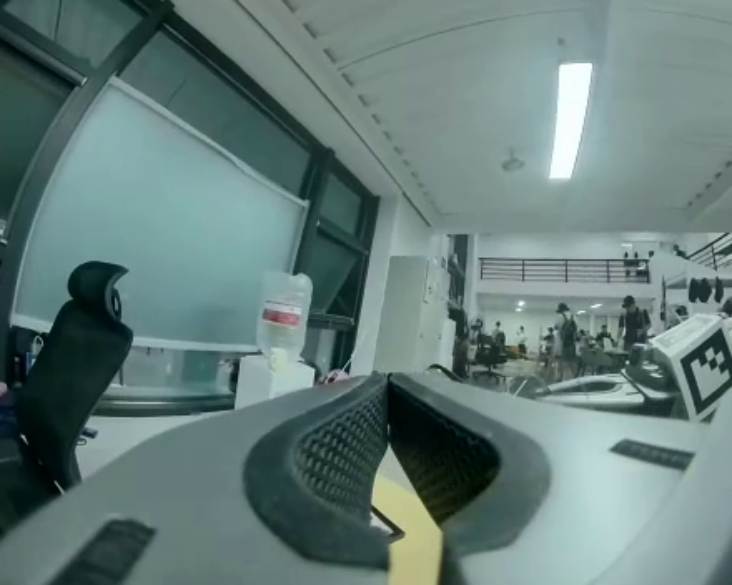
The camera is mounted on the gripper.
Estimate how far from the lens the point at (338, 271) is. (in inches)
about 103.6 in
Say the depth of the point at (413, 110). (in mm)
about 1754 mm
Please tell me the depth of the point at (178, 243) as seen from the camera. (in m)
about 1.237 m
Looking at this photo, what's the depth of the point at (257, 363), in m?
about 1.215 m
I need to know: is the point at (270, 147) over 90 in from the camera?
nope
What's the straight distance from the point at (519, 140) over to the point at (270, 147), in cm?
about 218.2 cm
